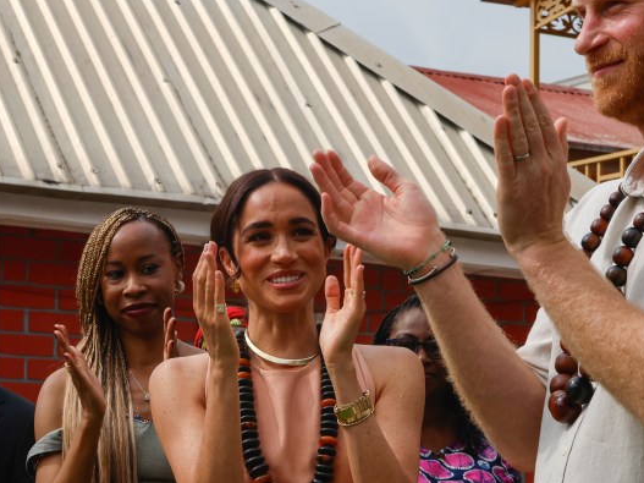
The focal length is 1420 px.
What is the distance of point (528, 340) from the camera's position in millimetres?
2685

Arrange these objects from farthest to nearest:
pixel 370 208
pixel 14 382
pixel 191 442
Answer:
pixel 14 382 > pixel 191 442 > pixel 370 208

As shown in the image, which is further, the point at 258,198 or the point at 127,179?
the point at 127,179

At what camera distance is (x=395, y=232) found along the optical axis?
8.65ft

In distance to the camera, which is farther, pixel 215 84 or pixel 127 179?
pixel 215 84

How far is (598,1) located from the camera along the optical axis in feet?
7.80

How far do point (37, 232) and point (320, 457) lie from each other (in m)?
3.40

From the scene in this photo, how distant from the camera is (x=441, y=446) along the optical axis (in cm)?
481

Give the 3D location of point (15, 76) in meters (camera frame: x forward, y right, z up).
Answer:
(7.14, -1.52, 0.82)

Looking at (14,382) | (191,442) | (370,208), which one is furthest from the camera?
(14,382)

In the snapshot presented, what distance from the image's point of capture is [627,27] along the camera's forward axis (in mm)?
2329

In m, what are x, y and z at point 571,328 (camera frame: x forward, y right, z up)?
(2.08, 0.37, -0.13)

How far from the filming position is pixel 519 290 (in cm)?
802

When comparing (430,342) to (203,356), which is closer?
(203,356)

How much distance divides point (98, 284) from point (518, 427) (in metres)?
2.49

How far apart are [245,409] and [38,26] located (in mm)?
4432

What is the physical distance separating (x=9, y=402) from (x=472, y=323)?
290 centimetres

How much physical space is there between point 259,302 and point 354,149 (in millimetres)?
3990

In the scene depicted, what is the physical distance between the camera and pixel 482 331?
2503 mm

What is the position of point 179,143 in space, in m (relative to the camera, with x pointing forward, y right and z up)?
(7.14, -0.71, 0.49)

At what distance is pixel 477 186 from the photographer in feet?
25.7

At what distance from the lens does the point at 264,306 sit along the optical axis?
3.84 metres

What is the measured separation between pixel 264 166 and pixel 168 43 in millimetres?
1178
